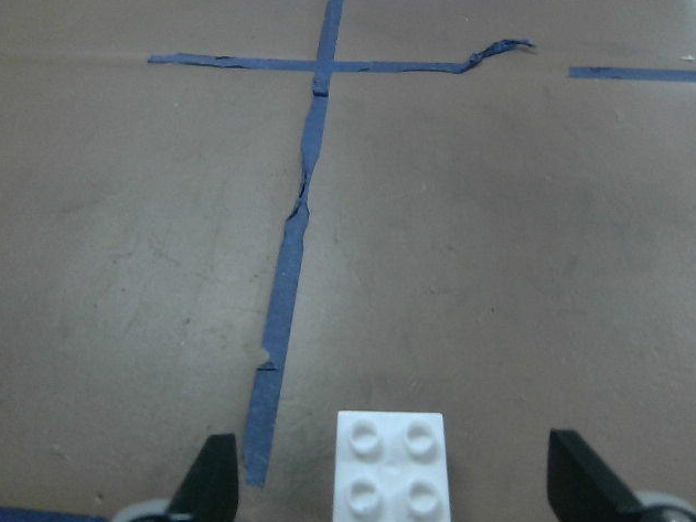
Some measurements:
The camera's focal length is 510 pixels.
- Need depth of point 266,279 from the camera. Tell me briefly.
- 0.208m, roughly.
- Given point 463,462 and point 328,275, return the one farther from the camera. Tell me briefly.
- Point 328,275, by depth.
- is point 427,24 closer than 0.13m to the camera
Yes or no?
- no
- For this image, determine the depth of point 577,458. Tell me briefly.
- Close to 0.127m.
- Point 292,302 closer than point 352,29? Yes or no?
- yes
